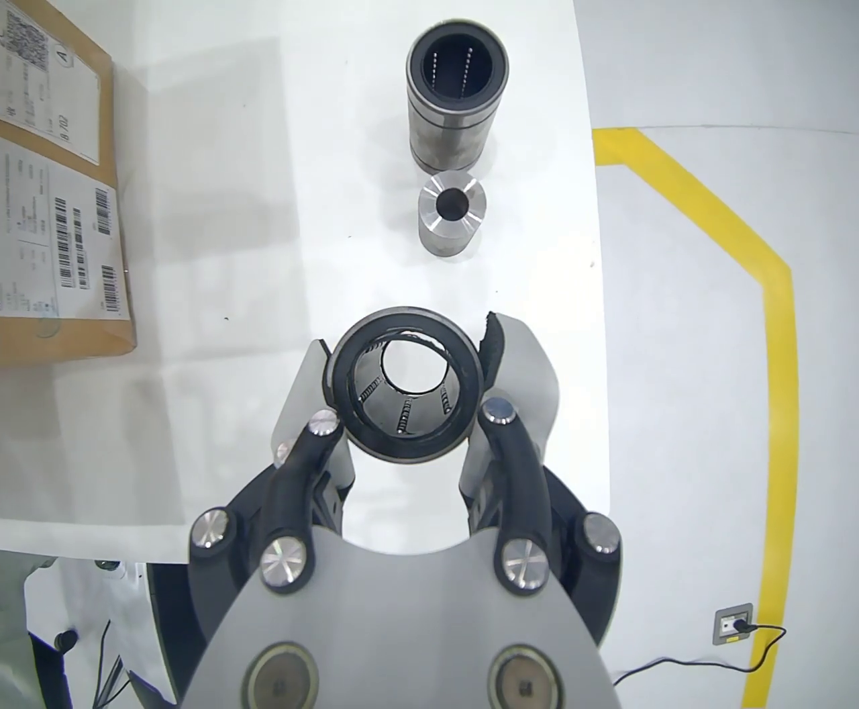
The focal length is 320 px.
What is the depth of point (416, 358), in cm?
22.9
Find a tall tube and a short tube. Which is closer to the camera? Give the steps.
Tall tube: at (456, 101), depth ≈ 15.2 cm
Short tube: at (448, 219), depth ≈ 17.8 cm
Compare the depths: 15.2 < 17.8
Answer: tall tube
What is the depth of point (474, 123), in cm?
16.1
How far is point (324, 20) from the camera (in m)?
0.218
